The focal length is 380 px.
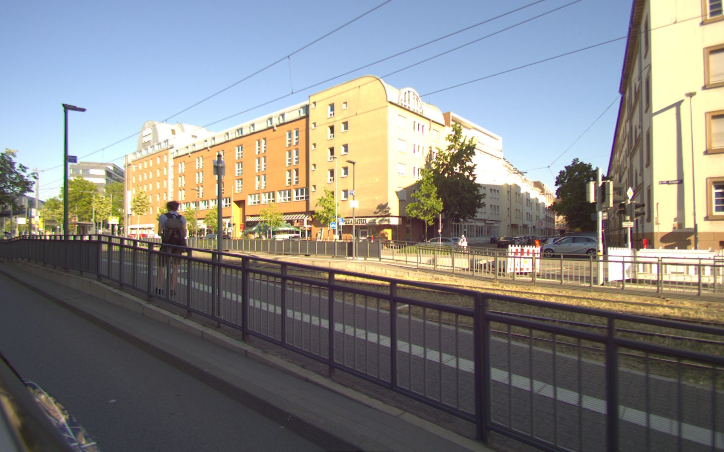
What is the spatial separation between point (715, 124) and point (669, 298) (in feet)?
50.6

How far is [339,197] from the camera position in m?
46.2

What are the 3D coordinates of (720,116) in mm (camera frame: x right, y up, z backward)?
(17610, 5076, -18203)

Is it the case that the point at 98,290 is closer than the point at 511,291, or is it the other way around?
the point at 98,290

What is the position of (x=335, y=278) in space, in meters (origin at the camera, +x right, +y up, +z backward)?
(-0.72, -1.81, -12.98)

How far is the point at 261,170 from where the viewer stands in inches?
2305

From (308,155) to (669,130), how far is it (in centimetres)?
3834

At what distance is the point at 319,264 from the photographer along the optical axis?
53.6 feet

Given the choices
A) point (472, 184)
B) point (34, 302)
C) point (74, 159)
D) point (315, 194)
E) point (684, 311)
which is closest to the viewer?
point (684, 311)

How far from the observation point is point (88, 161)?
36.8 ft

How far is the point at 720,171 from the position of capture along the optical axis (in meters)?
18.0

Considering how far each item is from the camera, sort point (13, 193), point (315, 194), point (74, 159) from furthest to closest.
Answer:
1. point (315, 194)
2. point (13, 193)
3. point (74, 159)

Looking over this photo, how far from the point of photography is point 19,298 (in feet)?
28.3

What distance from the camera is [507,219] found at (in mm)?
69504

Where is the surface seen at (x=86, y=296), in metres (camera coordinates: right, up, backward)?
(-5.65, -1.45, -7.87)

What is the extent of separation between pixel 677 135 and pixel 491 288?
16.4m

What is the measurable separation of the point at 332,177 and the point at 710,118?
35.3 metres

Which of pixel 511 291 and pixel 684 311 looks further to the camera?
pixel 511 291

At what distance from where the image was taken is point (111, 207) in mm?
44876

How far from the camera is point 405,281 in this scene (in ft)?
40.4

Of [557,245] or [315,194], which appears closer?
[557,245]

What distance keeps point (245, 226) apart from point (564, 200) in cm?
4916

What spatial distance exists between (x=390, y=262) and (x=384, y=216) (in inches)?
1060
